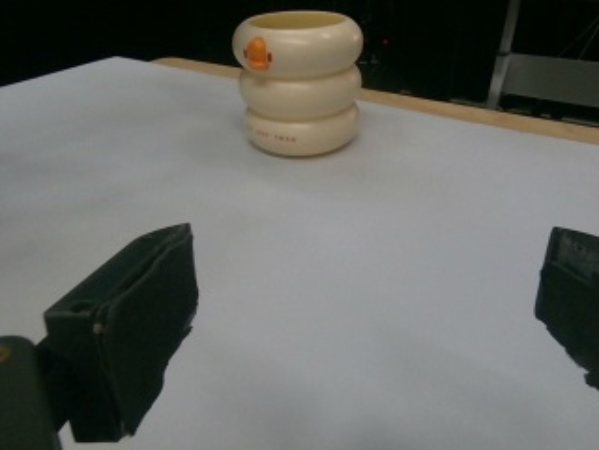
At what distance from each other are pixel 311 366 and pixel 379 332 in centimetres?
3.6

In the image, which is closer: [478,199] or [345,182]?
[478,199]

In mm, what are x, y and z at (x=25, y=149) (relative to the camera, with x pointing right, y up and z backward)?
(-249, 69, -384)

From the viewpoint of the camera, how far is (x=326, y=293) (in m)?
0.21

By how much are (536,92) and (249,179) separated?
5.080 feet

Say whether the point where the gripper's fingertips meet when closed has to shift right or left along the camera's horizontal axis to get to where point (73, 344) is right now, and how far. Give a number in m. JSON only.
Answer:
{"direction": "left", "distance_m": 0.050}

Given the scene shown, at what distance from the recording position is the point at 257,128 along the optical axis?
0.34 metres

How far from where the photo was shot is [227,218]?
277mm

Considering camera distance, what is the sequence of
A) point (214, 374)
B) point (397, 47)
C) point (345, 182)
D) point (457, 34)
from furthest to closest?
point (397, 47)
point (457, 34)
point (345, 182)
point (214, 374)

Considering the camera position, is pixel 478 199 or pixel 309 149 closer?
pixel 478 199

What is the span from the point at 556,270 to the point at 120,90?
539mm

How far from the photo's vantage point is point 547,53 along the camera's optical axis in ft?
5.27

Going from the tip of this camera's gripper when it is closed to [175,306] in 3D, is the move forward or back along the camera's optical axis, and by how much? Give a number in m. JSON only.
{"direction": "back", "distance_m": 0.028}

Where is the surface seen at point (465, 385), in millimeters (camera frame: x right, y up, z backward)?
(70, -67, -166)

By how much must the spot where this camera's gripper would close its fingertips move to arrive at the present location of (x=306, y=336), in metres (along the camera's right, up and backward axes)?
(-0.013, -0.046, -0.082)

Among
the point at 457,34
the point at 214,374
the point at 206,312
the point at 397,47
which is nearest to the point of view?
the point at 214,374

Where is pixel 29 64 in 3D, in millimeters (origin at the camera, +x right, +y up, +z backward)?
(-540, 321, -845)

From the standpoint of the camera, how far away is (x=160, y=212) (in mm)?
287

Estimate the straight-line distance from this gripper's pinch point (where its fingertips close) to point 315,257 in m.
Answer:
0.13

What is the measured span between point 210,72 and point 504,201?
0.49 meters

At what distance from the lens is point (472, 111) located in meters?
0.46

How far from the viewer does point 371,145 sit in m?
0.35

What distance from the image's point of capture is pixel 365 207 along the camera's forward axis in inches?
10.96

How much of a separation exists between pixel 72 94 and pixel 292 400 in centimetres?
49.1

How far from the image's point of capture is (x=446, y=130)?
37.5 cm

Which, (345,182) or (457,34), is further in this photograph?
(457,34)

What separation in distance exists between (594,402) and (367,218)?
0.504ft
